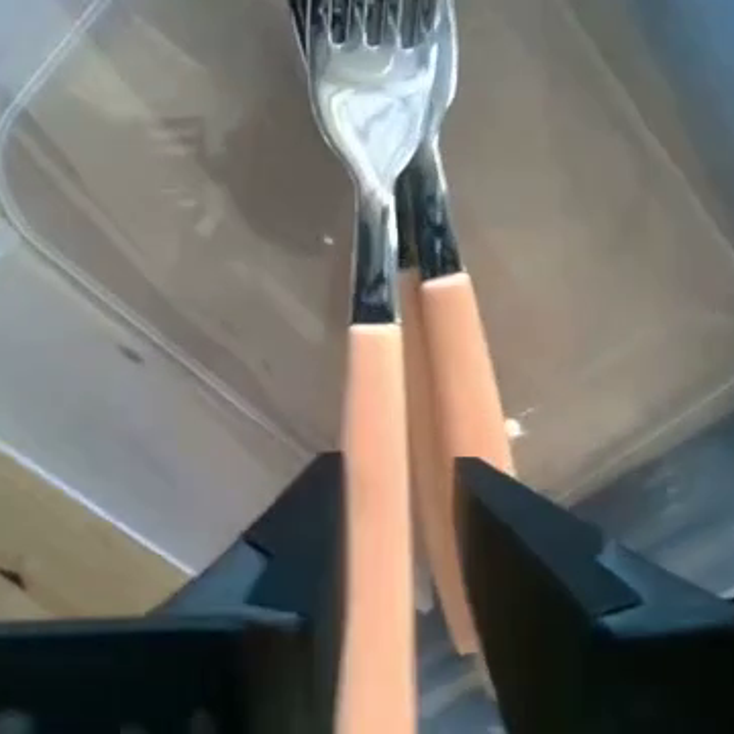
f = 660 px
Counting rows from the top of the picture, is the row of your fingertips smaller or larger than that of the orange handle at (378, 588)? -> Smaller.
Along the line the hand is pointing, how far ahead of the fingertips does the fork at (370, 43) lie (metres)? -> 0.035 metres.
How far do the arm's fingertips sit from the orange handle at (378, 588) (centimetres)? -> 1.9 centimetres.
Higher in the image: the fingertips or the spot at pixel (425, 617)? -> The fingertips.
